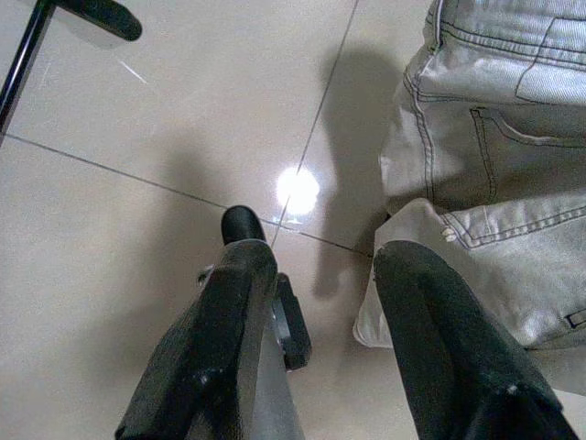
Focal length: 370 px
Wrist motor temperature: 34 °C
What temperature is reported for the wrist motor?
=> 34 °C
How far does the spot at pixel [308, 75] lie from the point of view of this shot in cm? Roughly is fine.
=> 62 cm
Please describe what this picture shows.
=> The picture shows a downward view of a gripper with two dark fingers over a glossy, light-coloured tiled floor, with a pale grey denim garment on the right and parts of black objects on the left.
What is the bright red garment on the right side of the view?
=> The garment on the right is pale grey rather than bright red, and it appears to be a pair of jeans.
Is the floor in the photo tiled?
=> Yes, it is tiled.
farther from camera: the jeans near [494, 165] or the spot at pixel [523, 238]?
=> the jeans near [494, 165]
